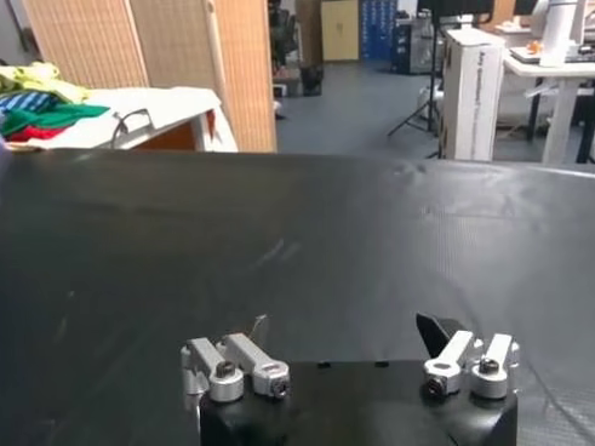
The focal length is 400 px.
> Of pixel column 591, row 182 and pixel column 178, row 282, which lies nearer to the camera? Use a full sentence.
In this photo, of pixel column 591, row 182 and pixel column 178, row 282, the one closer to the camera is pixel column 178, row 282.
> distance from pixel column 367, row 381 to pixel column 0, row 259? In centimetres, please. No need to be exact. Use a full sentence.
The 3D distance between pixel column 367, row 381 and pixel column 0, row 259 comes to 44 centimeters.
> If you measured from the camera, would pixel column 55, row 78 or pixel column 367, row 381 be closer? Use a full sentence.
Of pixel column 55, row 78 and pixel column 367, row 381, the lower depth value goes to pixel column 367, row 381.
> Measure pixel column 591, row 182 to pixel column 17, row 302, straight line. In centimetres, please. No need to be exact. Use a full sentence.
The direct distance between pixel column 591, row 182 and pixel column 17, row 302 works out to 62 centimeters.
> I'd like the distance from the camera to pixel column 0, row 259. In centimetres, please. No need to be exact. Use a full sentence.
Pixel column 0, row 259 is at a depth of 43 centimeters.
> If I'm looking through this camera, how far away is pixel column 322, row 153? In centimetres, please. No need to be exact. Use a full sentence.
The distance from the camera to pixel column 322, row 153 is 305 centimeters.
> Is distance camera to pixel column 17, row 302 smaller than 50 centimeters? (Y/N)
Y
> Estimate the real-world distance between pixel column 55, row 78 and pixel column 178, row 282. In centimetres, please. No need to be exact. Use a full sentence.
Pixel column 55, row 78 and pixel column 178, row 282 sit about 89 centimeters from each other.
